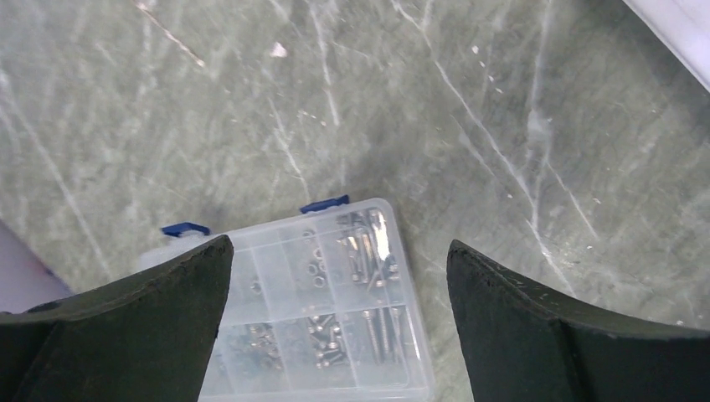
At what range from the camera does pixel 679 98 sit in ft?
0.66

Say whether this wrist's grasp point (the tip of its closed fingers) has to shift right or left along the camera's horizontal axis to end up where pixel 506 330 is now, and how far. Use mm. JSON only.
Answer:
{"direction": "right", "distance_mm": 44}

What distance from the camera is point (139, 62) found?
11.71 inches

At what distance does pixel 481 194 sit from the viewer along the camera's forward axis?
240mm

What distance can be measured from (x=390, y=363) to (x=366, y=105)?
19.4 cm

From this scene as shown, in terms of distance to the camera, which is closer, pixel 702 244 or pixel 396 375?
pixel 702 244

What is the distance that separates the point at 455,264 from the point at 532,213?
126mm

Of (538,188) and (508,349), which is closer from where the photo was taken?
(508,349)

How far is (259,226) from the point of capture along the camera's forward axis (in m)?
0.29

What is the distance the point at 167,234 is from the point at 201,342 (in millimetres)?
225

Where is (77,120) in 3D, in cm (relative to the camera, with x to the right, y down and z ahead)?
(-25.3, -7.6, 32.7)

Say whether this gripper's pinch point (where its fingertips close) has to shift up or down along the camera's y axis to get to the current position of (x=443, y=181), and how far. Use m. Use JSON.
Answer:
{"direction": "up", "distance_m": 0.032}

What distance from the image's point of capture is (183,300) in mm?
105

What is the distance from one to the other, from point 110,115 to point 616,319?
0.38 meters

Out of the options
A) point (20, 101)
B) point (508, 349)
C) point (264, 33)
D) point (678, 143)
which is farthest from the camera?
point (20, 101)

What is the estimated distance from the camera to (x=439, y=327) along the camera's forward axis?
264 mm

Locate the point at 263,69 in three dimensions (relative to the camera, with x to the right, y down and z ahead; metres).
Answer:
(-0.067, -0.099, 0.268)

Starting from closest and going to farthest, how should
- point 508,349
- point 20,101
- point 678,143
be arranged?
point 508,349 → point 678,143 → point 20,101

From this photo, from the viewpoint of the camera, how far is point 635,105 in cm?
20.7

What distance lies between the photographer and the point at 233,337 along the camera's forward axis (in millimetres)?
318

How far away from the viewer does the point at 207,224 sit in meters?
0.31

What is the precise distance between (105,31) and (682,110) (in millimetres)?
418

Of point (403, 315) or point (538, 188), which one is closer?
point (538, 188)

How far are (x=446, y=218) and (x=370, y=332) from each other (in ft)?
0.35

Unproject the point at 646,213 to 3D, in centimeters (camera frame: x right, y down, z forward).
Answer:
(17.6, 0.6, 21.4)

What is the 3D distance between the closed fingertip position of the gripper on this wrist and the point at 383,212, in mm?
114

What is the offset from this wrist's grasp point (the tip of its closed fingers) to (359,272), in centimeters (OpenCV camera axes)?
(1.0, 3.5, 12.3)
